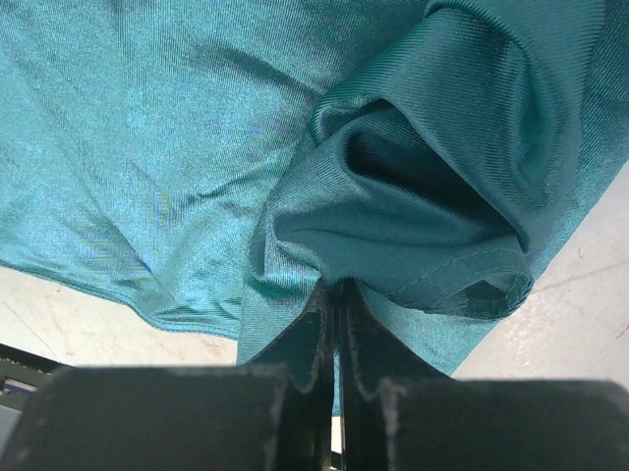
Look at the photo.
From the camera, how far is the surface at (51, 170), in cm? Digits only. 19.1
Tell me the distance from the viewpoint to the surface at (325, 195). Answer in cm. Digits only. 13.3
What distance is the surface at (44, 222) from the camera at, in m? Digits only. 0.217
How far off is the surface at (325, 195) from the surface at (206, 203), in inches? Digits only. 2.6
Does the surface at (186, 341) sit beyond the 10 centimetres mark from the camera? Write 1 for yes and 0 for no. 1
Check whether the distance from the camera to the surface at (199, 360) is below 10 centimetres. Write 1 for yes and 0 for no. 0
